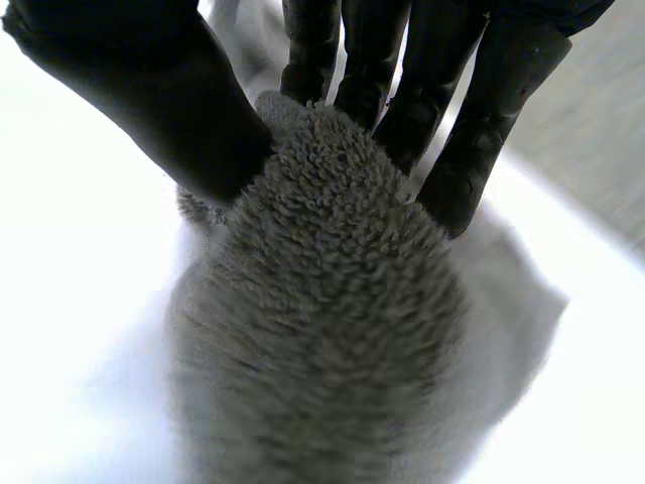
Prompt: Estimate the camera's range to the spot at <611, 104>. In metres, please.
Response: 0.568

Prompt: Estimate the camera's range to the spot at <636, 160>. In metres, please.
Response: 0.534

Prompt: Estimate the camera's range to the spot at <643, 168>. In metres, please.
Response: 0.527

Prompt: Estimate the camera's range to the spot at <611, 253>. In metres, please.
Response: 0.448

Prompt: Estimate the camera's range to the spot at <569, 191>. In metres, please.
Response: 0.602

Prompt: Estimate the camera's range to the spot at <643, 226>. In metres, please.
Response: 0.520

